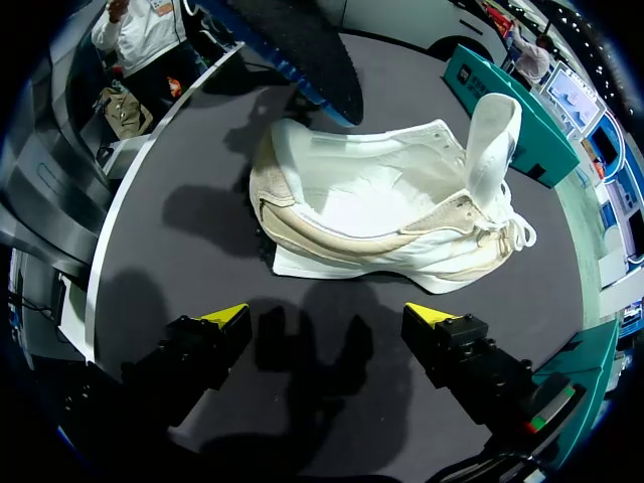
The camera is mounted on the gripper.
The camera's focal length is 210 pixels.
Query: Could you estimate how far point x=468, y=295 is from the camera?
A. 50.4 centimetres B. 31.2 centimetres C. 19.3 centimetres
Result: C. 19.3 centimetres
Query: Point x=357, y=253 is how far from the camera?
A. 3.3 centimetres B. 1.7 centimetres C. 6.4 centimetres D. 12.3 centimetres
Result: D. 12.3 centimetres
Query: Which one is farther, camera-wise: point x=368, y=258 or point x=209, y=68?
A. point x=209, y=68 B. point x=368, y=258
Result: A. point x=209, y=68
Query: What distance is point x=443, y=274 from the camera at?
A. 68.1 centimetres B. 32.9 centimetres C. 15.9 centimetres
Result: C. 15.9 centimetres
